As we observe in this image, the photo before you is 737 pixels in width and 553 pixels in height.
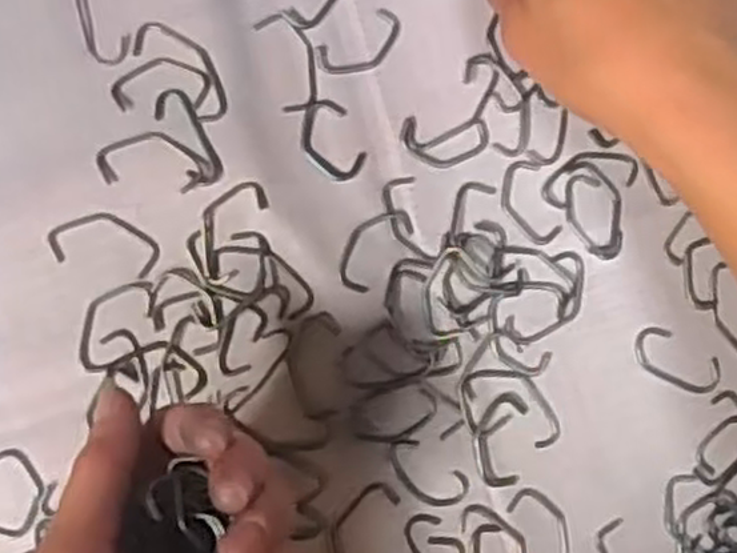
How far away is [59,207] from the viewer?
359mm

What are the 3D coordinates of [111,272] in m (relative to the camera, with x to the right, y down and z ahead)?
(-0.095, -0.002, 0.363)

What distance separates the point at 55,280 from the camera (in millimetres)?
362

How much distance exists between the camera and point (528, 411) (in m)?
0.37

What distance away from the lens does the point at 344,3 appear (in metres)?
0.36

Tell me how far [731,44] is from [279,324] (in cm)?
19.1

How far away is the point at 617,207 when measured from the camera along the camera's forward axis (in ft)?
1.20

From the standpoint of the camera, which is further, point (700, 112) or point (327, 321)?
point (327, 321)

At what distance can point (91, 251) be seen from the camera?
362 mm

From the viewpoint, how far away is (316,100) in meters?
0.36

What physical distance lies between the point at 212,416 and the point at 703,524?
0.662ft

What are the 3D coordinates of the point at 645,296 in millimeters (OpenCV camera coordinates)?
(109, 8, 368)

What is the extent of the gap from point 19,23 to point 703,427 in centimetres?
30.2

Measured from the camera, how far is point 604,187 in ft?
1.20

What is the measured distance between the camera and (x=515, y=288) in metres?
0.37

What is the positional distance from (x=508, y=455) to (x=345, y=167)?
12.7cm

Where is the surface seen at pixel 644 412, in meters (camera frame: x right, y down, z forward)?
(0.108, 0.053, 0.369)

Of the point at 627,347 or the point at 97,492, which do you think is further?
the point at 627,347

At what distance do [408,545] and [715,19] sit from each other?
220 millimetres

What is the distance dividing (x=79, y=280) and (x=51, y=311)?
1.5 centimetres
